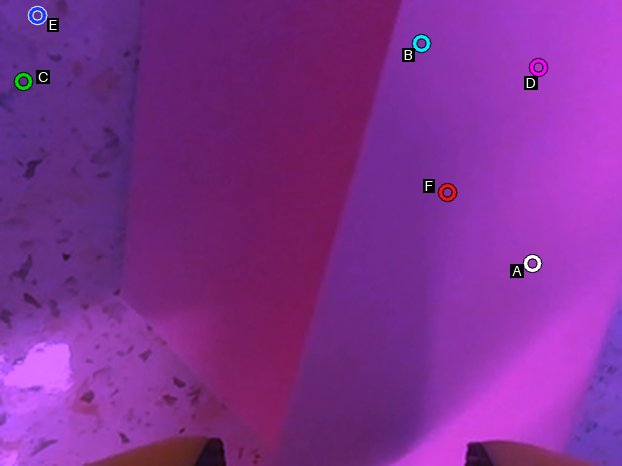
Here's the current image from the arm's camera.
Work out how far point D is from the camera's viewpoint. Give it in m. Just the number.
0.096
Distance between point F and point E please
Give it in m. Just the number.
0.054
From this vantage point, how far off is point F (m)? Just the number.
0.095
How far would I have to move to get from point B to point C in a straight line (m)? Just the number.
0.050
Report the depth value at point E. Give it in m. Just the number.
0.095
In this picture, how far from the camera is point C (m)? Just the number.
0.097
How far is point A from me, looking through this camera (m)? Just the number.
0.114
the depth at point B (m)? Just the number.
0.081
